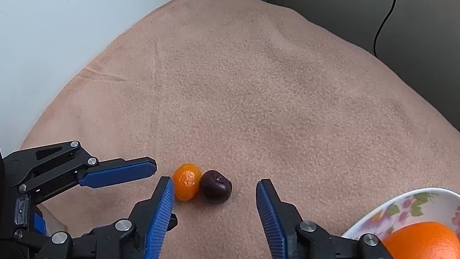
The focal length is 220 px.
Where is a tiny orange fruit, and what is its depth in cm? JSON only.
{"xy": [186, 177], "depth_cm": 15.6}
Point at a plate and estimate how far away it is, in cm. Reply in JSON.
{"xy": [385, 217], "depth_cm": 9.3}
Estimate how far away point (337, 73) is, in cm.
17.2
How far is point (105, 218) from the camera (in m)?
0.17
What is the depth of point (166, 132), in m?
0.20
